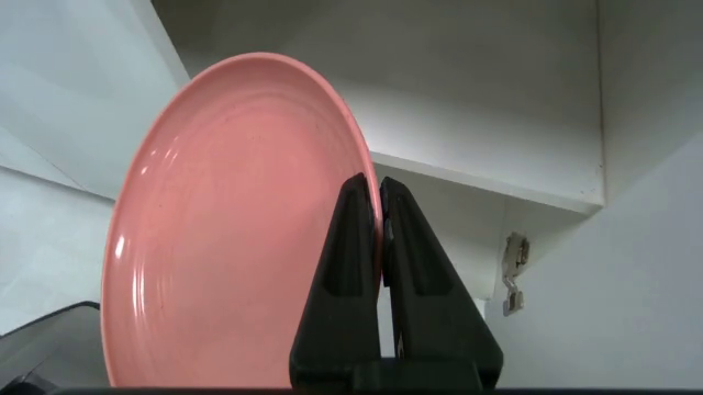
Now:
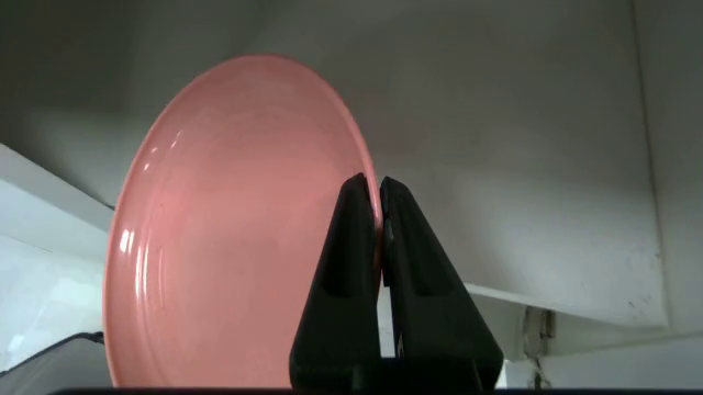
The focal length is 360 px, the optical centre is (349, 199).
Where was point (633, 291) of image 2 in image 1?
[583, 184]
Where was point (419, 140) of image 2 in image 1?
[446, 86]
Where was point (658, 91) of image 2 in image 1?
[609, 68]
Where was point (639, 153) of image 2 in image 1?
[595, 105]
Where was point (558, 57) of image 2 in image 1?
[546, 43]
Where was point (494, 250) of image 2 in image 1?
[496, 156]
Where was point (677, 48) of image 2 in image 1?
[622, 40]
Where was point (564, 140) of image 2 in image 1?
[546, 94]
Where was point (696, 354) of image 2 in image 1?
[616, 213]
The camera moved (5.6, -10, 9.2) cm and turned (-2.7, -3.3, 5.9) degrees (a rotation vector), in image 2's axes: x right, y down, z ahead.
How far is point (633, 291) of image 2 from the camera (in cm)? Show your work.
Match in image 1: (583, 184)
Lens distortion: small
Corrected for the turn = (583, 184) rotated by (2.7, 3.3, -5.9) degrees = (611, 140)
Disparity in y = 140 - 291 = -151 px
Pixels from centre = 140 - 199 = -59 px
Depth = (focal length × move down - pixels from centre × move ahead) / disparity = (360 × (-10) - (-59) × 9.2) / (-151) = (-3600 - (-542.8)) / (-151) = -3057.2 / (-151) = 20.2 cm
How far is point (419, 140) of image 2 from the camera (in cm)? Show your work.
Match in image 1: (446, 86)
Lens distortion: small
Corrected for the turn = (446, 86) rotated by (2.7, 3.3, -5.9) degrees = (457, 54)
Disparity in y = 54 - 140 = -86 px
Pixels from centre = 54 - 199 = -145 px
Depth = (focal length × move down - pixels from centre × move ahead) / disparity = (360 × (-10) - (-145) × 9.2) / (-86) = (-3600 - (-1334)) / (-86) = -2266 / (-86) = 26.3 cm
